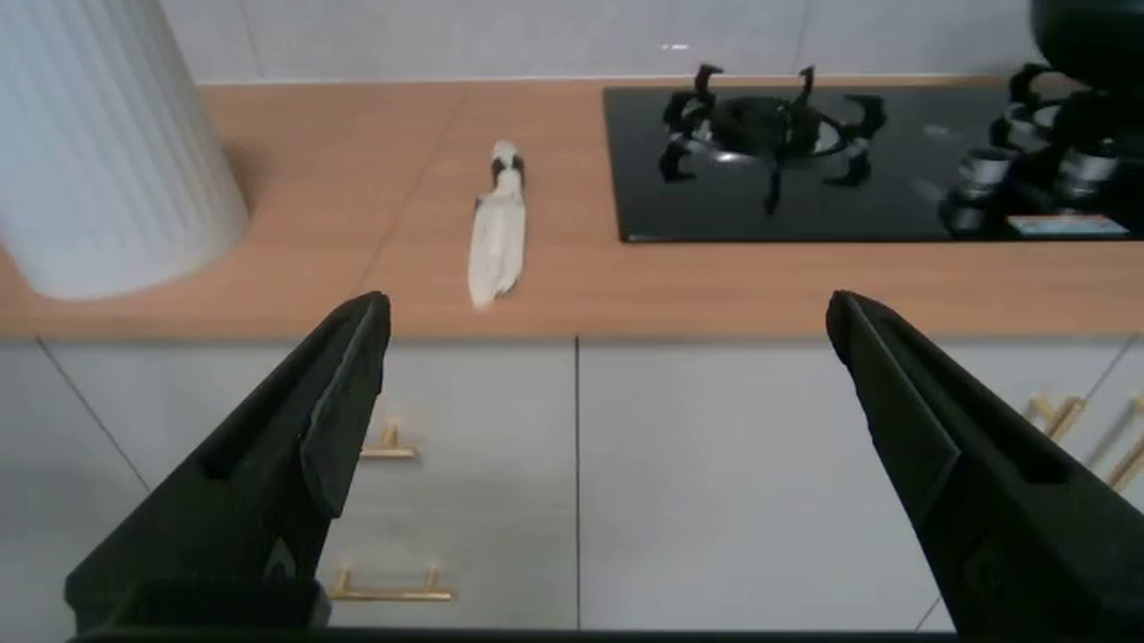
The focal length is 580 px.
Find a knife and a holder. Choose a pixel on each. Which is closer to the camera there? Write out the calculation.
Knife: at (496, 236), depth: about 45.7 cm
Holder: at (108, 152), depth: about 37.2 cm
Compare the depths: 37.2 < 45.7
Answer: holder
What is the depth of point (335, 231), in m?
0.50
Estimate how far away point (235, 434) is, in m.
0.08
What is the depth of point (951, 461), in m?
0.08
